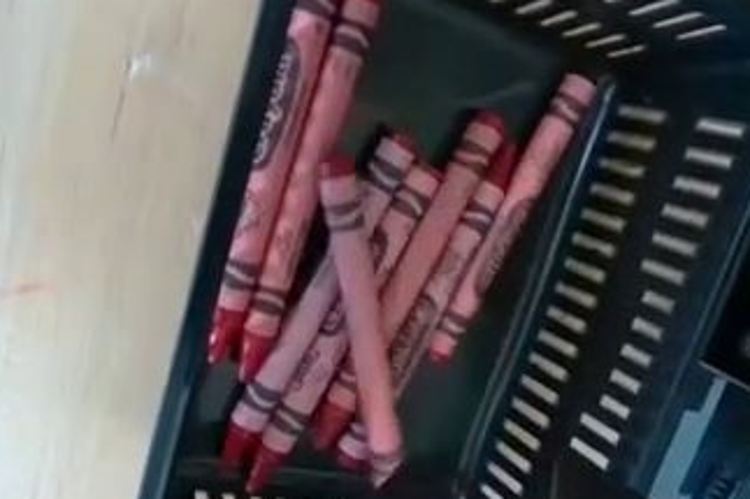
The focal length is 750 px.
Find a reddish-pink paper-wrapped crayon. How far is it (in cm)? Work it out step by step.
Pixel: (577, 89)
Endpoints: (434, 360), (583, 77)
Size in the image = sqrt((583 - 434)^2 + (360 - 77)^2) = 320 px
Real size: about 8.0 cm
Distance = focal length * real size / size in the image = 750 * 8.0 / 320 = 18.8 cm
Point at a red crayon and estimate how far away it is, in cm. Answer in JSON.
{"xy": [391, 161], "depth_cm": 17.4}
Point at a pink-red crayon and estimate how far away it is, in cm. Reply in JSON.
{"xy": [354, 29], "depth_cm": 15.9}
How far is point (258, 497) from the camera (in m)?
0.192
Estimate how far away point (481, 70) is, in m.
0.181
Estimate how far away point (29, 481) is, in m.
0.178
